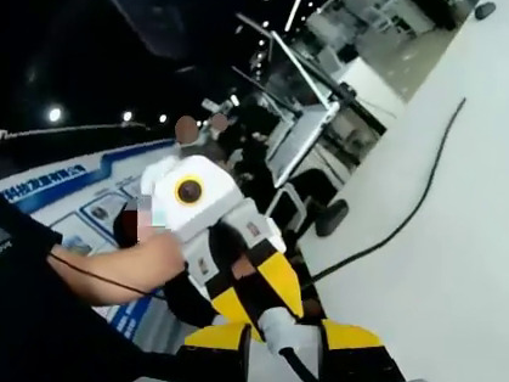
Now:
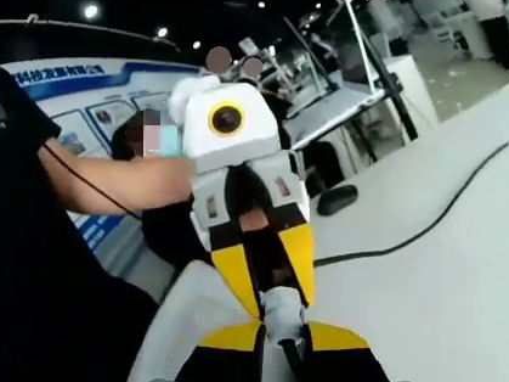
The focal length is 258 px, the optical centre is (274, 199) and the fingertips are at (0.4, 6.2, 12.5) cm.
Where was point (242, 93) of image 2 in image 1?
[195, 165]
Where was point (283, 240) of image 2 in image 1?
[262, 271]
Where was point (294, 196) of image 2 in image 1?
[264, 233]
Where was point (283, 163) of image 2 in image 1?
[250, 209]
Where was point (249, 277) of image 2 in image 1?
[244, 311]
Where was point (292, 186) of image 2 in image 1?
[260, 225]
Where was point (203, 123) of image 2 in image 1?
[172, 200]
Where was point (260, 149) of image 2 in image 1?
[225, 205]
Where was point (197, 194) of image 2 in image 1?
[189, 259]
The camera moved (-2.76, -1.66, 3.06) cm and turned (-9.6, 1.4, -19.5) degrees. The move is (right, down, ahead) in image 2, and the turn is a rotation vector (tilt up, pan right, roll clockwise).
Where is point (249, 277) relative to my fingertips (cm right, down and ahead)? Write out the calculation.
Match in image 1: (244, 311)
Lens distortion: small
With the camera's turn undone = (244, 311) rotated by (9.6, -1.4, 19.5) degrees = (212, 248)
Disparity in x = 212 - 249 = -37 px
Pixels from centre = 212 - 274 = -62 px
Depth = (focal length · move right - pixels from centre · move ahead) / disparity = (258 · (-2.76) - (-62) · 3.06) / (-37) = (-712.08 - (-189.72)) / (-37) = -522.36 / (-37) = 14.1 cm
Right of the camera ≈ -1.4 cm
Down from the camera ≈ 4.5 cm
From the fingertips = (right, down, depth) - fingertips = (-1.4, 4.5, 14.1) - (0.4, 6.2, 12.5) = (-1.8, -1.7, 1.6) cm
Between the fingers? no
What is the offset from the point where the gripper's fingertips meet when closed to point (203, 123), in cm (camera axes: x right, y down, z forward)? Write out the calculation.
Match in image 1: (172, 200)
Lens distortion: too large to triangulate
Estimated depth ≈ 18.2 cm
Right of the camera ≈ -5.3 cm
Down from the camera ≈ -5.7 cm
From the fingertips = (right, down, depth) - fingertips = (-5.3, -5.7, 18.2) - (0.4, 6.2, 12.5) = (-5.7, -11.9, 5.7) cm
Between the fingers? no
